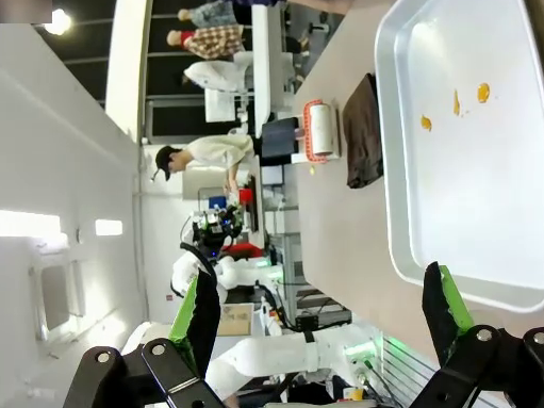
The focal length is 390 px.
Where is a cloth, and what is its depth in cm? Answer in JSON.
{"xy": [360, 114], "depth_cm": 68.5}
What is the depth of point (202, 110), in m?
5.725
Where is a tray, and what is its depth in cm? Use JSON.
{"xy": [473, 181], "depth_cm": 37.9}
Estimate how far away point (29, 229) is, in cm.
236.4
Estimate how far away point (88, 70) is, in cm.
500.5
